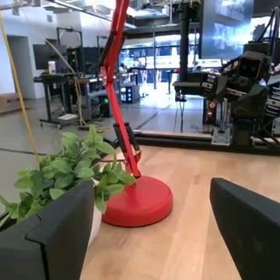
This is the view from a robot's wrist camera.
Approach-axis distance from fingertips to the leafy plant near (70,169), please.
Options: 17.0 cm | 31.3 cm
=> 17.0 cm
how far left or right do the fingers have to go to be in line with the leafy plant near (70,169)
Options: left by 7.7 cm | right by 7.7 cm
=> left by 7.7 cm
